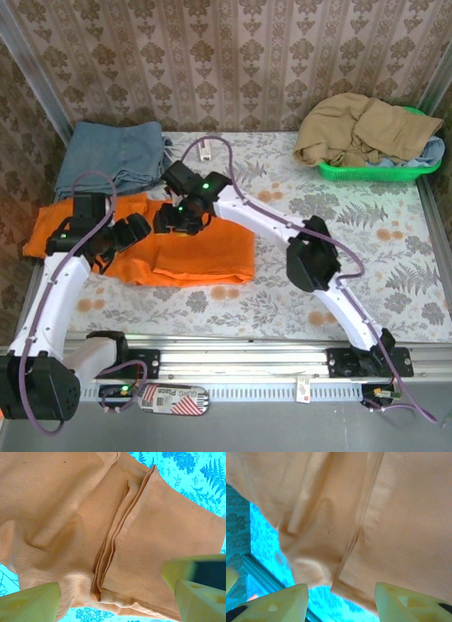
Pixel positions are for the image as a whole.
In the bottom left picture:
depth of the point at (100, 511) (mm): 243
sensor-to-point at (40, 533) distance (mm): 168
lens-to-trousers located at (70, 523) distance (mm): 208
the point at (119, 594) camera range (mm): 229
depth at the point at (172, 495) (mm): 305
